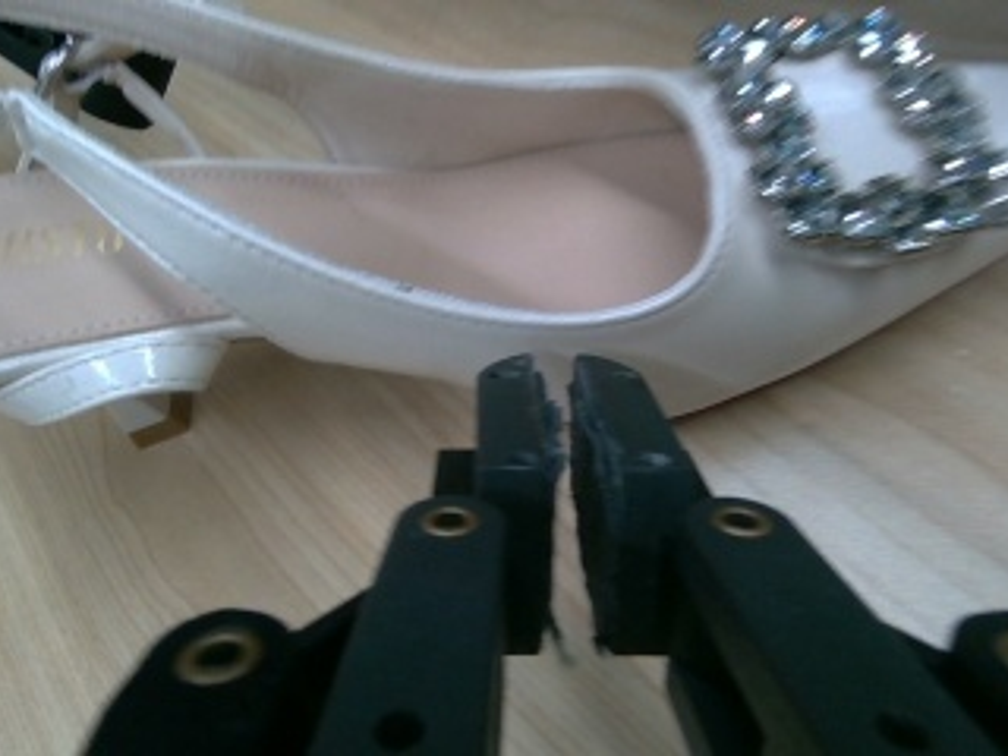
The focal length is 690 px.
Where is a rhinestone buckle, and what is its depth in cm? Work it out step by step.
Location: (883, 222)
Edges: (754, 176), (957, 82)
Apparent size = √((957 - 754)² + (176 - 82)²) = 224 px
Physical size ≈ 3.6 cm
Distance = focal length × physical size / apparent size = 690 × 3.6 / 224 = 11.1 cm
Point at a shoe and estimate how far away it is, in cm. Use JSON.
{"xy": [754, 149], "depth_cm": 11.1}
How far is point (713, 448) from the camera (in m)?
0.135
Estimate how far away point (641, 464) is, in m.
0.073
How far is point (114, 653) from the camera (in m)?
0.150
